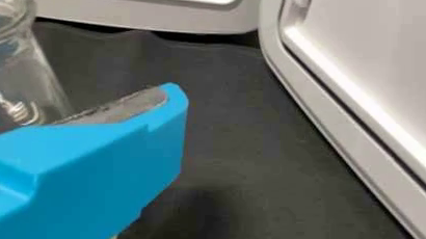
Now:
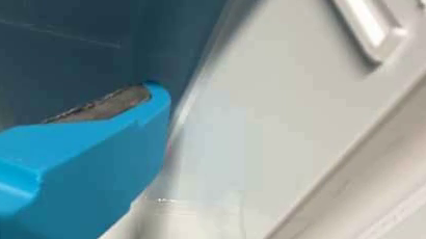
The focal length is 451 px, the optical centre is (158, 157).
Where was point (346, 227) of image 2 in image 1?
out of view
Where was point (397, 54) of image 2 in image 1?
out of view
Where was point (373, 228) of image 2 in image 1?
out of view
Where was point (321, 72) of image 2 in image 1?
out of view
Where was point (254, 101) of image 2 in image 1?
out of view
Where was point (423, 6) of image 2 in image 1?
out of view
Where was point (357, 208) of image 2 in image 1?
out of view
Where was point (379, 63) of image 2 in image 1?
out of view
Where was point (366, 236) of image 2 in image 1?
out of view
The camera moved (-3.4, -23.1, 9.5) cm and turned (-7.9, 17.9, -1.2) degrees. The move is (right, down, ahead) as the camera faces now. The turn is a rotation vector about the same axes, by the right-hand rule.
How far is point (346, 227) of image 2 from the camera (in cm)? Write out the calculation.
Same point in image 1: out of view, so can't triangulate
Depth by eye ≈ 10.6 cm
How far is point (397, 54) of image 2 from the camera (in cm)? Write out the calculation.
Same point in image 1: out of view, so can't triangulate
Depth by eye ≈ 8.1 cm
